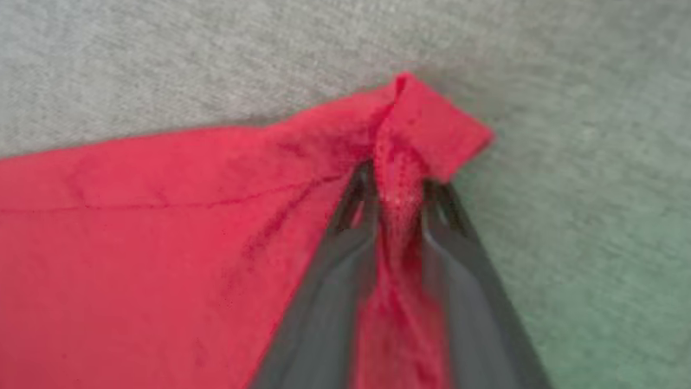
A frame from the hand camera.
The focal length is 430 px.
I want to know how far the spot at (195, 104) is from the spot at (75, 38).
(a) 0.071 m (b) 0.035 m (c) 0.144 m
b
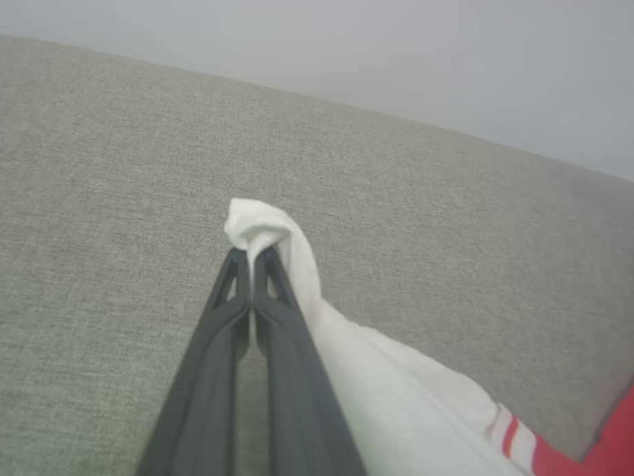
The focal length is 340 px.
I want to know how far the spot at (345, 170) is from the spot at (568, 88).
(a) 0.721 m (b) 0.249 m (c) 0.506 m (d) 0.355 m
c
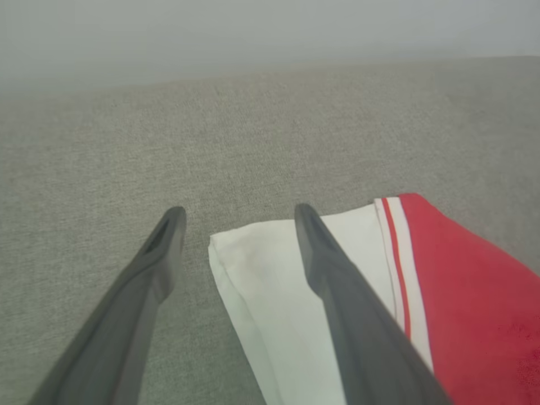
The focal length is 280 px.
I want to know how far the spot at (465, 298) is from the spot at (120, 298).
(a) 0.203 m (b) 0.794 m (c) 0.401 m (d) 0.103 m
a
